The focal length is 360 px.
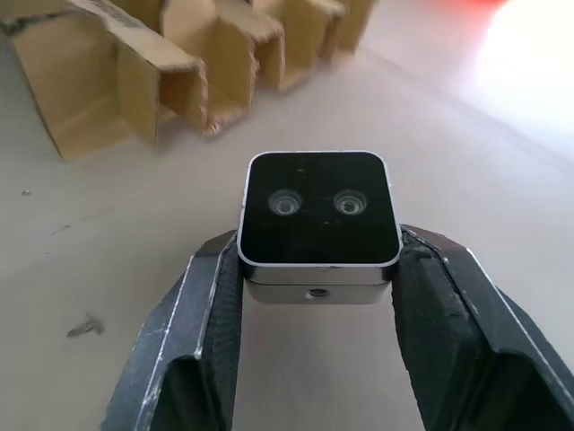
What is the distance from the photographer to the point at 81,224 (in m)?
0.112

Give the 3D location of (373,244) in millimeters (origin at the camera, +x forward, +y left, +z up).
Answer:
(84, -21, -7)

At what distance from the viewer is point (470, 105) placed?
0.633 ft

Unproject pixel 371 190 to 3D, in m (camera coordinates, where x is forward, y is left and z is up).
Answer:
(0.094, -0.023, 0.006)

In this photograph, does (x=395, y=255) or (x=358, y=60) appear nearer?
(x=395, y=255)

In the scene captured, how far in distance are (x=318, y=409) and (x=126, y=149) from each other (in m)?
0.110

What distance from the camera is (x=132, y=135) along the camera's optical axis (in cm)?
13.7

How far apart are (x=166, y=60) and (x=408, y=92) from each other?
0.136 m

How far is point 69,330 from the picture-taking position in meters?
0.092

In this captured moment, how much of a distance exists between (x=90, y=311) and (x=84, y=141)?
0.206ft

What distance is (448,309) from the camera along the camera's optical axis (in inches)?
2.41

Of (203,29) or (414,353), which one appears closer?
(414,353)

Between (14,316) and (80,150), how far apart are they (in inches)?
2.39

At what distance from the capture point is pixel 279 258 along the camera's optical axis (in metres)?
0.083

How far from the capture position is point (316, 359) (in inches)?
3.64

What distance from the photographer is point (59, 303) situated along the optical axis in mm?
96

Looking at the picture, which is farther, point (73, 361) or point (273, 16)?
point (273, 16)
